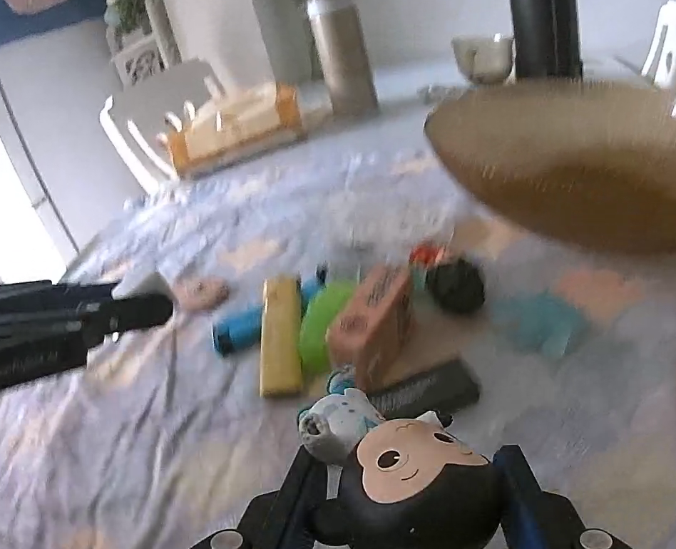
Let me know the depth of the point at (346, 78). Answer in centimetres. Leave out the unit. 58.3
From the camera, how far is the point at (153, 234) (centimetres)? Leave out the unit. 46.4
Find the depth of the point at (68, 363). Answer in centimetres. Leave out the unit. 14.3
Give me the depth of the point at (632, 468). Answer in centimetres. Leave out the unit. 13.6
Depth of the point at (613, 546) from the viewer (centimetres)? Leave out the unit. 5.6
